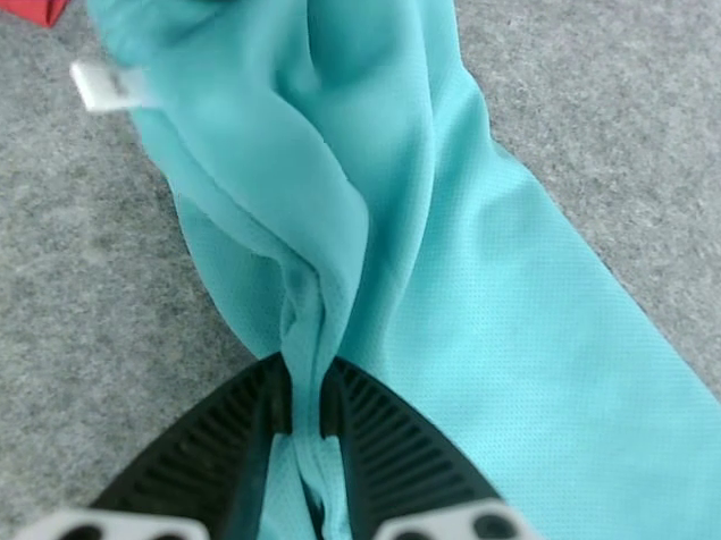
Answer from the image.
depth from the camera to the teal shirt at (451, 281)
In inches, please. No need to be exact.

I'd estimate 6in.

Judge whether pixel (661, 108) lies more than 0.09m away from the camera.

Yep

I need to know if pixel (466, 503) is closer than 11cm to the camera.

Yep

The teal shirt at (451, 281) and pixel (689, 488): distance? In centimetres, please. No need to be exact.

Estimated: 9cm.

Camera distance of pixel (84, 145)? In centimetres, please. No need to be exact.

16cm from the camera.

